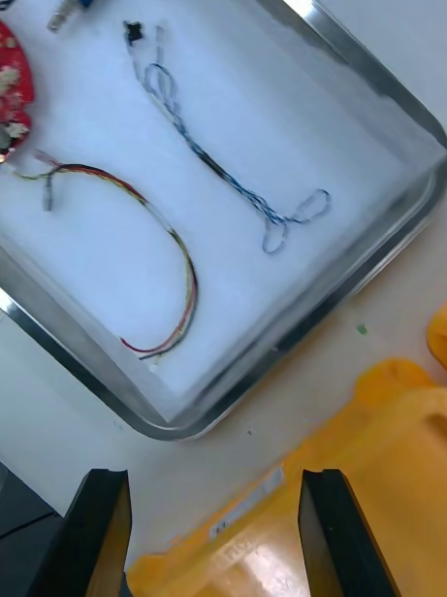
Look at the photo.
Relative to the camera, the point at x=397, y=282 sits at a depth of 25.1 centimetres.
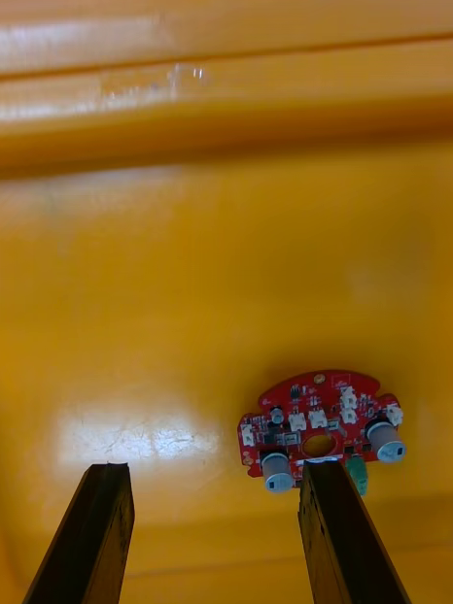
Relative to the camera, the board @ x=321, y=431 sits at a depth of 21.7 centimetres.
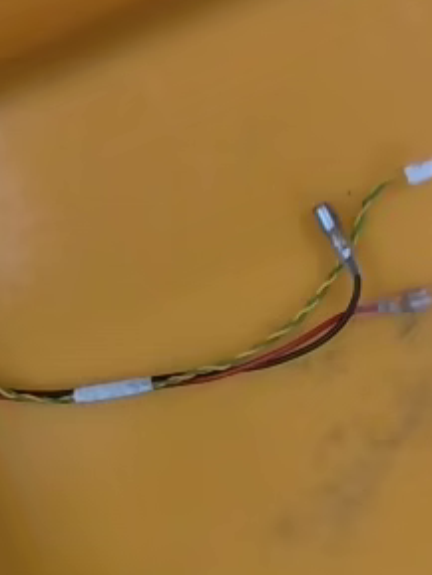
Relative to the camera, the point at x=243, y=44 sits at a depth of 21.0 centimetres.
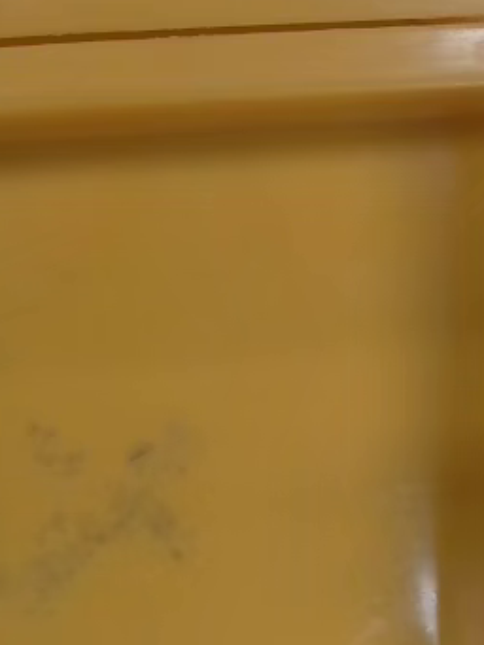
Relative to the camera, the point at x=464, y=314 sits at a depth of 27.1 centimetres.
